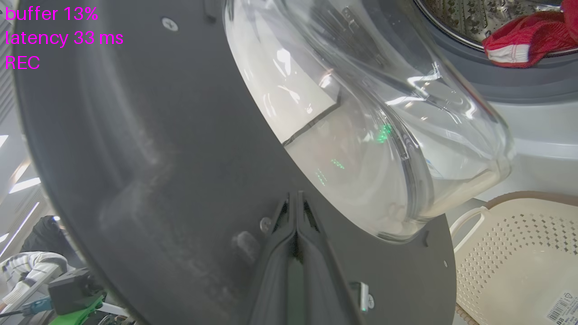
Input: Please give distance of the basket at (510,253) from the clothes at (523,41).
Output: Approximately 37.1 cm.
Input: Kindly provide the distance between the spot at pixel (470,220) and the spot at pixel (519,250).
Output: Approximately 11.6 cm.
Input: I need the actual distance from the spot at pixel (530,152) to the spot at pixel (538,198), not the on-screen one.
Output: Approximately 9.1 cm.
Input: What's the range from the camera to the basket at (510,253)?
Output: Approximately 39.8 cm.
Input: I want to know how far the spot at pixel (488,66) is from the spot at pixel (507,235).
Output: Approximately 30.2 cm.
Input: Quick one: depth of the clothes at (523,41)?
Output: Approximately 27.2 cm.
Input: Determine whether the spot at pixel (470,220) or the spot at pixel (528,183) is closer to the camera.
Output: The spot at pixel (528,183).
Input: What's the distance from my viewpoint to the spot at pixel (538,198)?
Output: Approximately 32.8 cm.
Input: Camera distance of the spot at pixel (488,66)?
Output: Approximately 31.7 cm.
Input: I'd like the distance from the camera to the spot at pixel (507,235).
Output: Approximately 38.6 cm.
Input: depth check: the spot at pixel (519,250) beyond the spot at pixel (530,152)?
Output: Yes.
